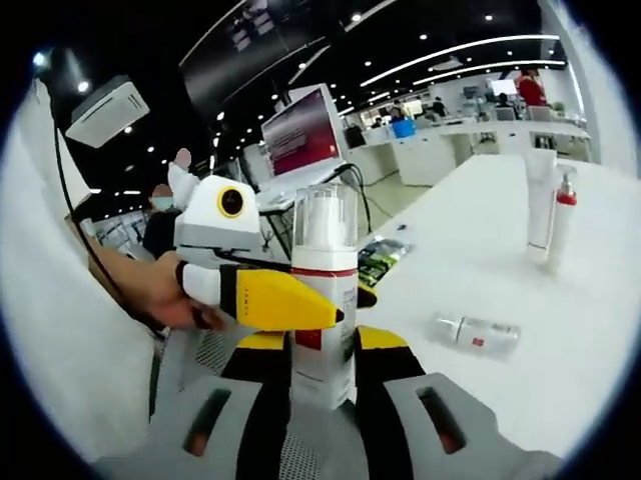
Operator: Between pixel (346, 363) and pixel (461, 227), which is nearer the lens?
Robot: pixel (346, 363)
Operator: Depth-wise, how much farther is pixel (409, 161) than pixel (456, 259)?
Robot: 2.36 m
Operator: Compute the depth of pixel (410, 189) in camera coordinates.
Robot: 2.84 m
